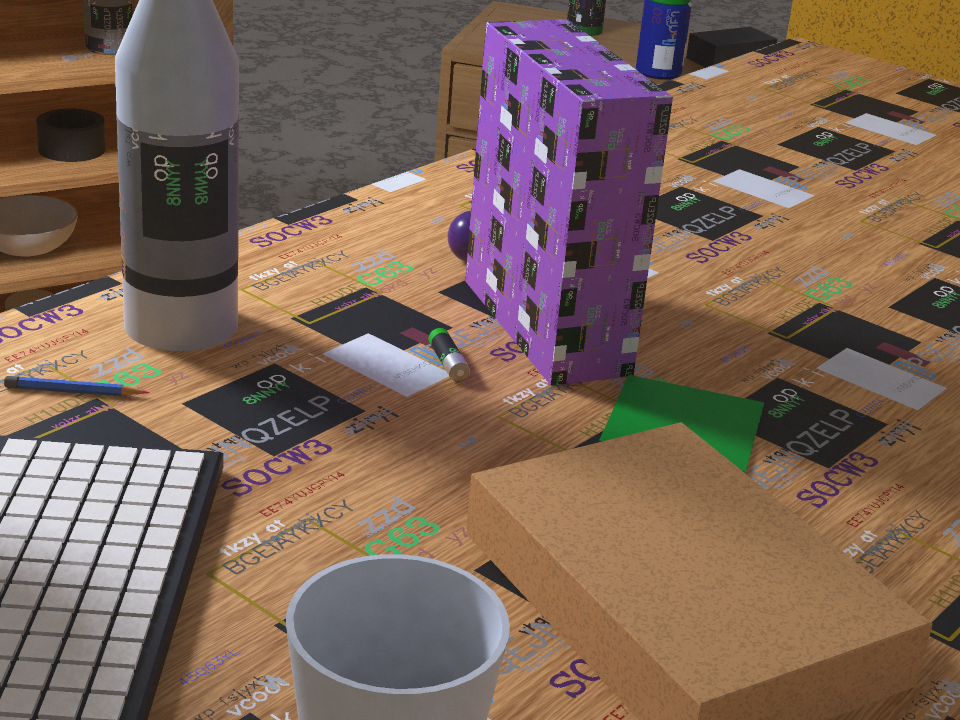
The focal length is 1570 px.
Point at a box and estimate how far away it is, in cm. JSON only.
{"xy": [565, 197], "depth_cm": 97.6}
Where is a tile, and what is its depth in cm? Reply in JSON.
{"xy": [690, 407], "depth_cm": 101.6}
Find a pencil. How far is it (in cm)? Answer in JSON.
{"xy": [70, 386], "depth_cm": 97.3}
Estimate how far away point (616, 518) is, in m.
0.827
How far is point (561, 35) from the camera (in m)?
1.052
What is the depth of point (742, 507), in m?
0.846
